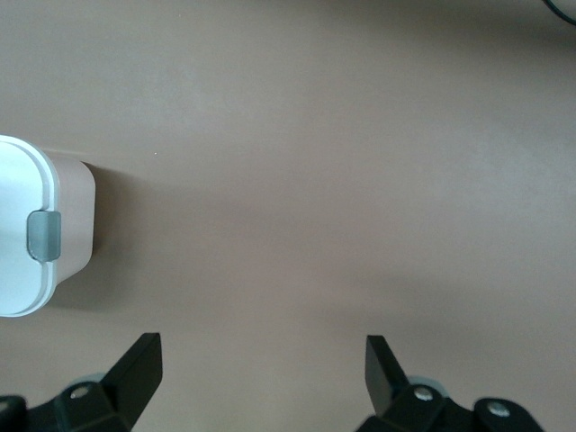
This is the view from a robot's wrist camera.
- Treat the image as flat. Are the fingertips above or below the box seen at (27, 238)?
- Below.
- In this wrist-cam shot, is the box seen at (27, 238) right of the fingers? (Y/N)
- N.
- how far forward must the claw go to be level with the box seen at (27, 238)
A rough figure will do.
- Roughly 28 cm.
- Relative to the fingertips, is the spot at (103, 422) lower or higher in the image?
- Lower.
